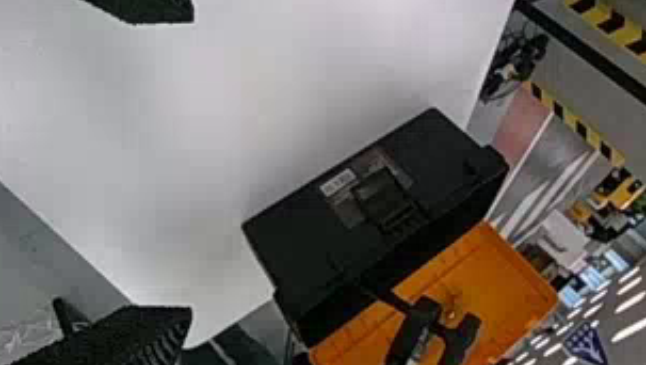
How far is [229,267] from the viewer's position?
2.231 ft

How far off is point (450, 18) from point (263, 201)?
0.326m

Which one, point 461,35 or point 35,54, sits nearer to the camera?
point 35,54

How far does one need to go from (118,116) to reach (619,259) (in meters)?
11.667

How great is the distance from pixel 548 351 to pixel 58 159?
10.340m

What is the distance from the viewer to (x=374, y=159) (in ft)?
2.086

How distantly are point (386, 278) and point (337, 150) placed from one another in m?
0.229

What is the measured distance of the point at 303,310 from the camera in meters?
0.530

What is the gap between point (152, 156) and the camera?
0.436 m

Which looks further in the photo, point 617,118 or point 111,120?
point 617,118

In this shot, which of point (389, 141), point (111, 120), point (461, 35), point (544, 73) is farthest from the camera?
point (544, 73)

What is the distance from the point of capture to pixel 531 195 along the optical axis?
5.920 meters

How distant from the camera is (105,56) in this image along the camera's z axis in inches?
13.22

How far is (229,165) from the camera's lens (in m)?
0.507

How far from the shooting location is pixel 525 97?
3.203 metres

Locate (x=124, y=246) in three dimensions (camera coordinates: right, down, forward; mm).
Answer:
(-206, 66, 508)

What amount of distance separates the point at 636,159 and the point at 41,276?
2824 millimetres

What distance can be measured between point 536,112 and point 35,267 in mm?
3403

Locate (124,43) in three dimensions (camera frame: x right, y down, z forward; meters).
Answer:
(-0.139, -0.098, 0.337)

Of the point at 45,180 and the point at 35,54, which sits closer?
the point at 35,54

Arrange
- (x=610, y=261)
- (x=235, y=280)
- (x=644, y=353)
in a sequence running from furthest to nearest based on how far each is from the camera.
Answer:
1. (x=610, y=261)
2. (x=644, y=353)
3. (x=235, y=280)

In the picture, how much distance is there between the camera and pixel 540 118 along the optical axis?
3727mm

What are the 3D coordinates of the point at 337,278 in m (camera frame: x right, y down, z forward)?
(0.019, 0.112, 0.545)
